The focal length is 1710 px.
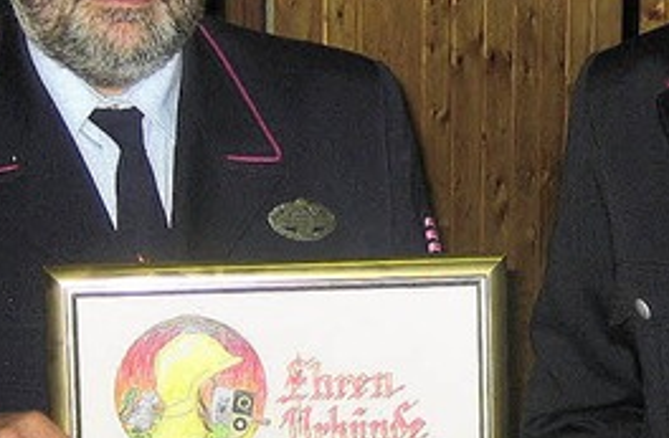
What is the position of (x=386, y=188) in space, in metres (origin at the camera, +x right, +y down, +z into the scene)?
(0.06, -0.03, 1.88)

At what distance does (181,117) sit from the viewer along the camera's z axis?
1.79 meters

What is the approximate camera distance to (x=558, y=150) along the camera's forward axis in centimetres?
523

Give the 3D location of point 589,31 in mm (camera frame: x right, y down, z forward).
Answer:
(796, -588, 5293)

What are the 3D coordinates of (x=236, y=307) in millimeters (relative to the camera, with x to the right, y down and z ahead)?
(-80, 73, 1423)

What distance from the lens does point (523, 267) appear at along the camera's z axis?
17.0 feet

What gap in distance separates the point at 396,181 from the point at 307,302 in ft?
1.59

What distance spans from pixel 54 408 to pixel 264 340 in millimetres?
180

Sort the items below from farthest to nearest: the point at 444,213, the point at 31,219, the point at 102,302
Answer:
1. the point at 444,213
2. the point at 31,219
3. the point at 102,302

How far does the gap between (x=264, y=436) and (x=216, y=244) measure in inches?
13.9

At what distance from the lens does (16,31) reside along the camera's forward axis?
1.84m

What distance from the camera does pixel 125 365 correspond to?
1.42 meters

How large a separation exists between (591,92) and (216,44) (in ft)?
1.56

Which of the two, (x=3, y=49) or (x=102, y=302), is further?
(x=3, y=49)

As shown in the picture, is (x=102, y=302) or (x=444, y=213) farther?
(x=444, y=213)

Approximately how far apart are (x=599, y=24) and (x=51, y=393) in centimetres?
409

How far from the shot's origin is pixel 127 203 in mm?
1725

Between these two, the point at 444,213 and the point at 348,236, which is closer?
the point at 348,236

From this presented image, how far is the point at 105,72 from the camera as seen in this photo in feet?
5.70

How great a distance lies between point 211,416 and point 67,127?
1.50 ft

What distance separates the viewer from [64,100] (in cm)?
179

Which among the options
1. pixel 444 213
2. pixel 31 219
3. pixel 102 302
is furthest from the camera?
pixel 444 213

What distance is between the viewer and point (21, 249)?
173cm
